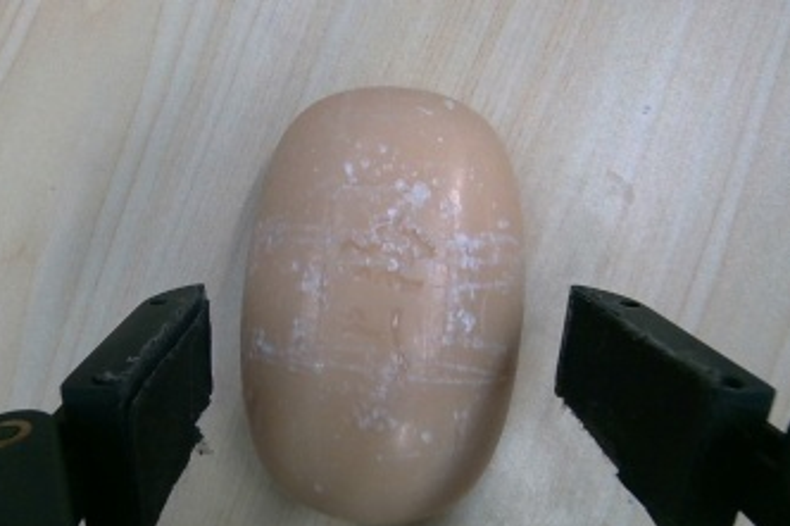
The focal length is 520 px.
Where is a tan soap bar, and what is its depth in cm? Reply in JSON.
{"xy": [384, 303], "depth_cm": 10.0}
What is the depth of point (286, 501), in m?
0.126
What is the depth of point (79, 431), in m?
0.066
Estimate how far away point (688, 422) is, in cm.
6.8
